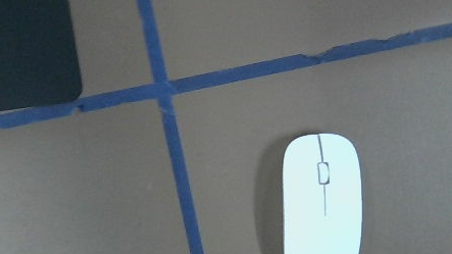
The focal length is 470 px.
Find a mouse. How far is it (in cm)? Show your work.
Pixel: (321, 169)
Edges: (283, 208), (361, 208)
Apparent span = 361 - 283 = 78 px
Actual span: about 5.8 cm
Distance = focal length * actual span / apparent span = 470 * 5.8 / 78 = 34.9 cm
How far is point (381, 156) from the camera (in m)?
0.353
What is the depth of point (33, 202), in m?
0.327
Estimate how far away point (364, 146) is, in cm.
35.0
